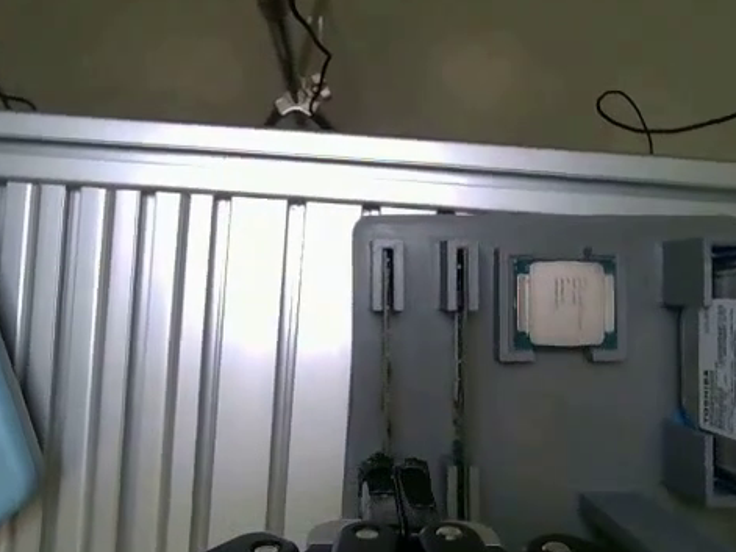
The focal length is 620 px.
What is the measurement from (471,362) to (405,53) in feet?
3.210

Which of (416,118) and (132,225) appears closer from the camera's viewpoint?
(132,225)

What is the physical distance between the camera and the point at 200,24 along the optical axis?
1.179 metres

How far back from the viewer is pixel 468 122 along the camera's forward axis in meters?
1.170

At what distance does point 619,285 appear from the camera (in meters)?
0.312

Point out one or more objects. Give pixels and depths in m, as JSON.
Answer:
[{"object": "ram", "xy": [385, 360], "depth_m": 0.311}, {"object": "ribbed aluminium table", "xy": [155, 383], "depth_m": 0.315}, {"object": "grey plastic parts tray", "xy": [546, 432], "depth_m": 0.315}]

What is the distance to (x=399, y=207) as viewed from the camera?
0.328 metres

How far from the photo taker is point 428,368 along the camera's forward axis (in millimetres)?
314

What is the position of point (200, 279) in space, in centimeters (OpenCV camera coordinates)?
(-8.8, 0.2, 32.0)

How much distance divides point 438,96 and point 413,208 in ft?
2.963

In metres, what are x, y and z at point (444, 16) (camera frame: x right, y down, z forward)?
(0.144, -0.492, 1.187)

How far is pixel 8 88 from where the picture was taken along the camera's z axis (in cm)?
115.2

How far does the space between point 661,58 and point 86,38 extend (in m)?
1.098

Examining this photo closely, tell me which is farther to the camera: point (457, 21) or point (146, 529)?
point (457, 21)

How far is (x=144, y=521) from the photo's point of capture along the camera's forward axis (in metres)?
0.310

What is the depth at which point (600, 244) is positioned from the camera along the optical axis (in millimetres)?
321

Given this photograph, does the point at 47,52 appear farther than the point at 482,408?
Yes

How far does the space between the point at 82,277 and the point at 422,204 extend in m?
0.183
